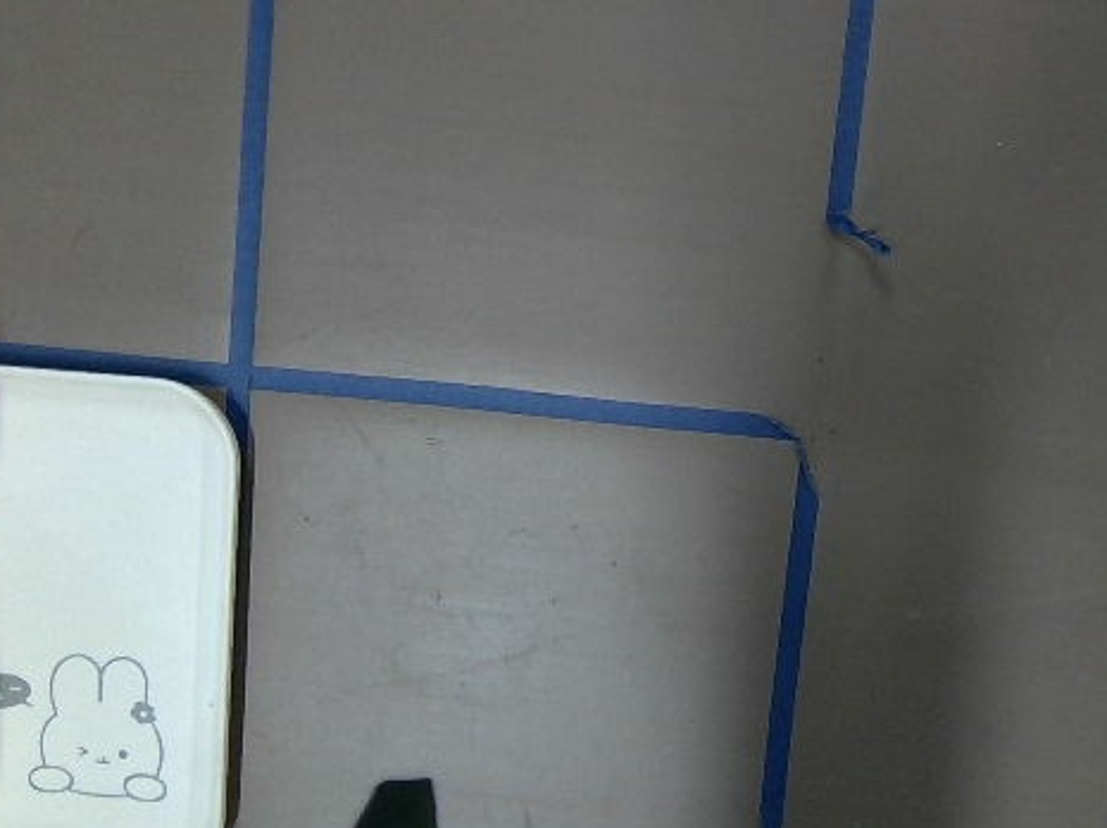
1. How wide is the small rabbit drawing seen at x=103, y=745, for grasping purposes?
roughly 48 millimetres
2. What depth would a depth sensor at the camera report for the small rabbit drawing seen at x=103, y=745?
roughly 476 millimetres
